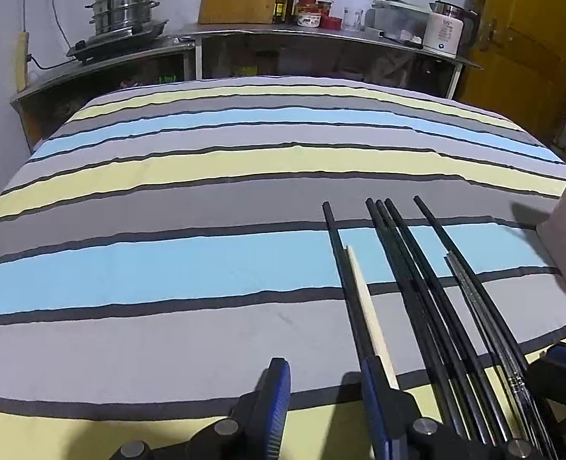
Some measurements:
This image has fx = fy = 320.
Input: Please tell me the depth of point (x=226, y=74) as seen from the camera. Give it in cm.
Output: 127.1 cm
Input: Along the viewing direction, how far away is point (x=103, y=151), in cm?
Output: 26.7 cm
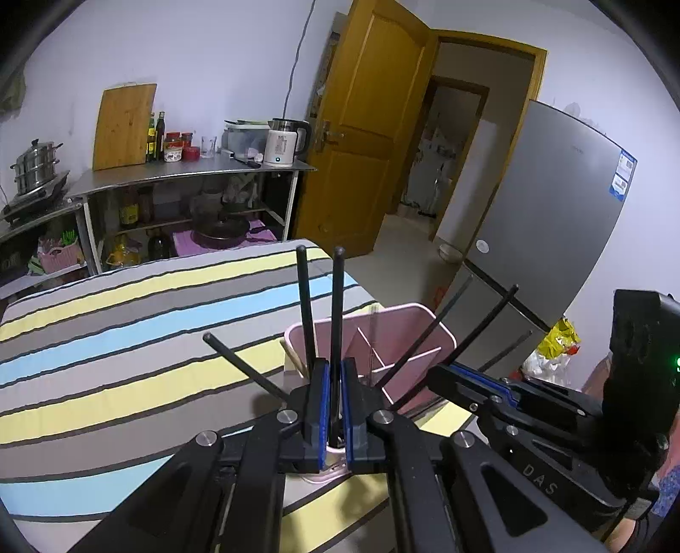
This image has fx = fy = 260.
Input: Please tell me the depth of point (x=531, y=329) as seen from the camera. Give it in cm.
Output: 82.4 cm
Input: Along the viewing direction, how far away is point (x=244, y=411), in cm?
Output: 26.2 cm
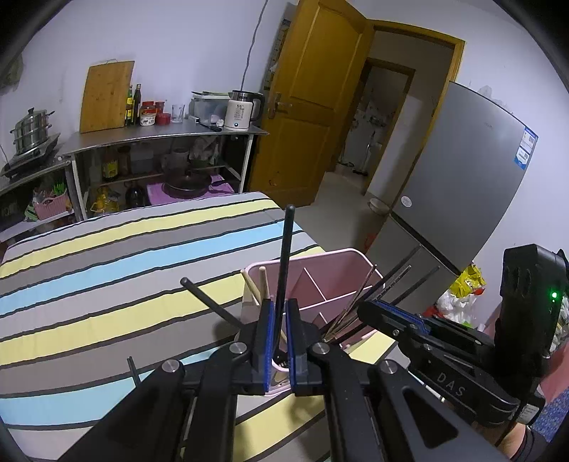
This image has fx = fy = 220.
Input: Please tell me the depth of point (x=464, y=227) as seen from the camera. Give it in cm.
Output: 71.4 cm
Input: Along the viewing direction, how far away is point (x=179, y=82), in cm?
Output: 98.8 cm
